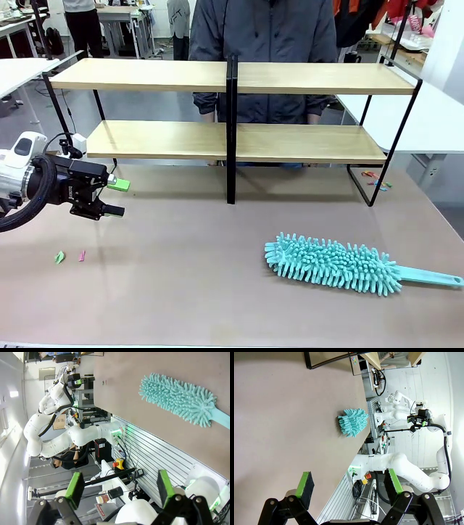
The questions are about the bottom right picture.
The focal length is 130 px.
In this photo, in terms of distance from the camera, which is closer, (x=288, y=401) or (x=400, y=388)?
(x=288, y=401)

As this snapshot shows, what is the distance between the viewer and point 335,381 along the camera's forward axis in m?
0.479

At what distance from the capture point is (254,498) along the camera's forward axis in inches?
6.62

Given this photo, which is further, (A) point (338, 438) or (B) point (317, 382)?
(A) point (338, 438)

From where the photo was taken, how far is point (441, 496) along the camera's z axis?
2.497 meters

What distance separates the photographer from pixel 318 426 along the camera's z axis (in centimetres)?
37.1

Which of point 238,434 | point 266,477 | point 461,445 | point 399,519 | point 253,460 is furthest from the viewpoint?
point 461,445

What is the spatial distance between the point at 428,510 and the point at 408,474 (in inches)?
28.69

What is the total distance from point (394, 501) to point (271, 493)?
0.723 feet

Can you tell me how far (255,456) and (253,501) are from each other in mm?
80

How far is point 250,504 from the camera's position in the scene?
0.519 feet

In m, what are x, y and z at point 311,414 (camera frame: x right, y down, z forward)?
(-0.102, -0.070, 0.341)

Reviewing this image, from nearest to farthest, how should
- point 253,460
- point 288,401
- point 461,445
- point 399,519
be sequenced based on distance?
point 399,519 → point 253,460 → point 288,401 → point 461,445

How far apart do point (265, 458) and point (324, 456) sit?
200 mm

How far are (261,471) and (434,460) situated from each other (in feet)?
14.275

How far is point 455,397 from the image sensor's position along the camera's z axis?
91.19 inches

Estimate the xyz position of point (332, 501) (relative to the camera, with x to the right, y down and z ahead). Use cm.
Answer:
(-8.9, 34.3, 66.8)

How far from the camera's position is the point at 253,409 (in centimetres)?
18.2

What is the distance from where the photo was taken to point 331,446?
42.9 cm

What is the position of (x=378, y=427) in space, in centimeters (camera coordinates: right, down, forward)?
(50.7, -21.0, 215.2)

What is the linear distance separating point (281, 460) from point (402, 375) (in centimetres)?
340.0

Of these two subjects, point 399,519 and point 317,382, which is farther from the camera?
point 317,382

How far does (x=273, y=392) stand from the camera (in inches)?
8.74
